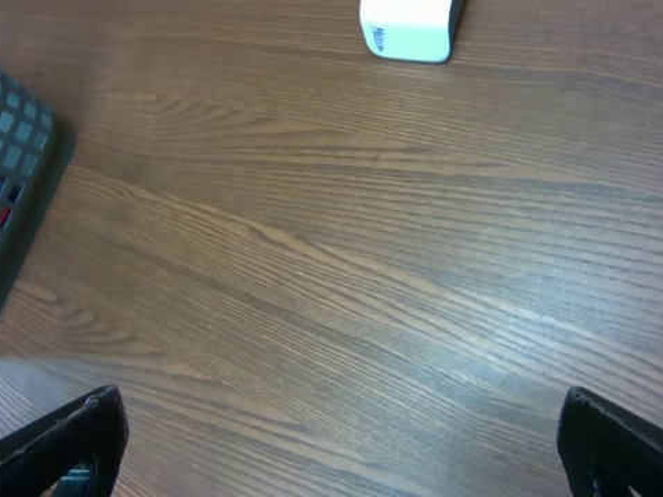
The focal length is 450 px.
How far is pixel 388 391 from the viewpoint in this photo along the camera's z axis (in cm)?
38.7

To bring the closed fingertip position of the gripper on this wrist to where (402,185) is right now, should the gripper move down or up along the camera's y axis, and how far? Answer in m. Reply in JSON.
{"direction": "up", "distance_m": 0.095}

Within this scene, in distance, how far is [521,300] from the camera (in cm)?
36.7

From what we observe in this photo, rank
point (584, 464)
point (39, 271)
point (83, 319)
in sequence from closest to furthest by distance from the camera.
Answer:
point (584, 464)
point (83, 319)
point (39, 271)

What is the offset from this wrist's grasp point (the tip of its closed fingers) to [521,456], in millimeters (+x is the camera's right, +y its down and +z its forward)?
(144, 125, 244)

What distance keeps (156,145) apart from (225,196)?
13.8 centimetres

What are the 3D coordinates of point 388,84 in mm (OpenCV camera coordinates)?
(60, -171, 465)

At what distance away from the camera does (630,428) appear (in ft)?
0.236

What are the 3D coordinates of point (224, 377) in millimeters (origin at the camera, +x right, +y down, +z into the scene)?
(-106, 128, 448)

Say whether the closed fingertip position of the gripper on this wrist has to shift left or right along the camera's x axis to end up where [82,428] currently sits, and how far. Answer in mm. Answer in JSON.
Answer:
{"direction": "left", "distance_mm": 46}

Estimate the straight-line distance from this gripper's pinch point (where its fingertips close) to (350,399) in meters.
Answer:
0.319

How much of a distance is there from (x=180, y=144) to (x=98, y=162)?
133 mm

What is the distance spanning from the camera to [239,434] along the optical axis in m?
0.428

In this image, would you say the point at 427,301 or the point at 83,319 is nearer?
the point at 427,301

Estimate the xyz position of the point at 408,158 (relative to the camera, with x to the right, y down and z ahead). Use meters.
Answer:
(0.075, -0.088, 0.436)

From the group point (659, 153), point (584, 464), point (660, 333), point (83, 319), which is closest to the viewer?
point (584, 464)

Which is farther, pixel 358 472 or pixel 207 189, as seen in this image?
pixel 207 189

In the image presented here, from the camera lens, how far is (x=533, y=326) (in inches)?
14.10

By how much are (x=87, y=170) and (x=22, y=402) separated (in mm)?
298

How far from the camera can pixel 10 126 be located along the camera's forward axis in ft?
1.736

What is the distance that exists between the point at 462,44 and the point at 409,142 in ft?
0.378

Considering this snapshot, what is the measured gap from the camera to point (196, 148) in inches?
21.24

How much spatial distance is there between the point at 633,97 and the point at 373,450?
1.227 feet

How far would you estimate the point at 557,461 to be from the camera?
1.081 feet

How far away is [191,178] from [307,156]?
149mm

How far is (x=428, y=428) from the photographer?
36.8 cm

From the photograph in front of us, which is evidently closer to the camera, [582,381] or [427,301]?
[582,381]
